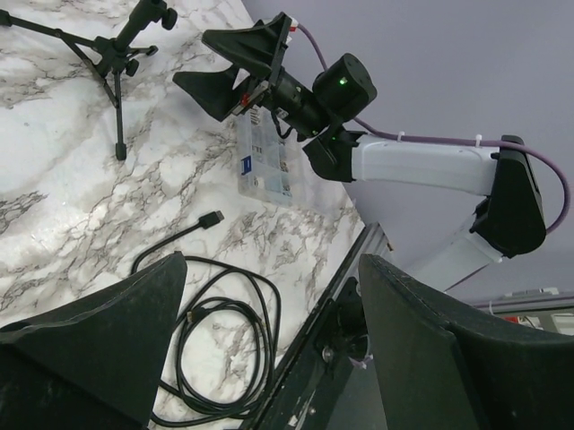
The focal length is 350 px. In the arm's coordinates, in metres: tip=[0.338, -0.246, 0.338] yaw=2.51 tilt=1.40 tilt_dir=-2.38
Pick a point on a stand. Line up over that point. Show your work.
Stand: pixel (118, 60)
Where the gripper would land: (56, 334)
Error right in the picture ≈ -0.032 m (measured in the arm's xy plane; from this camera angle, the point appears right of the landing spot)
Error up in the picture ≈ 0.299 m
Picture right, in the arm's axes = (cos(yaw), sin(yaw)) = (cos(2.51), sin(2.51)) = (-0.807, 0.590)
Picture up, in the arm's axes = (-sin(yaw), cos(yaw)) = (-0.590, -0.807)
Move = error right × picture right + error up × picture up = -0.032 × (-0.807, 0.590) + 0.299 × (-0.590, -0.807) = (-0.151, -0.260) m
New position = tip + move = (0.338, -0.246) + (-0.151, -0.260) = (0.187, -0.506) m
Distance to move = √((-0.151)² + (-0.260)²) = 0.301 m
Lined up to begin with (within 0.02 m)? 0.301 ≥ 0.02, so no
